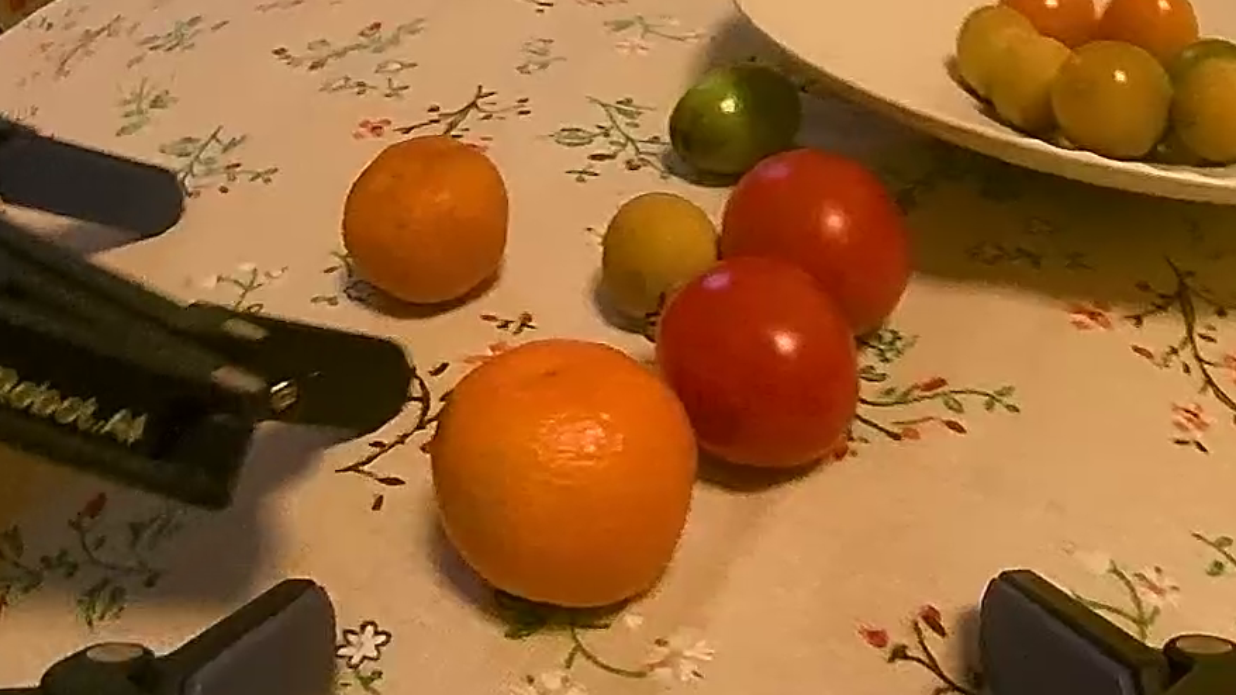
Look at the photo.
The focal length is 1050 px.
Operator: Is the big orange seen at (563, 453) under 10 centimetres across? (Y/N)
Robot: Y
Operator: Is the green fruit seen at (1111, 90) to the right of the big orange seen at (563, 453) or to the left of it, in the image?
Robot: Right
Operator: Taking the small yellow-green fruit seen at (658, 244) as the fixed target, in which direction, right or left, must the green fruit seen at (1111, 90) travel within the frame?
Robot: Left
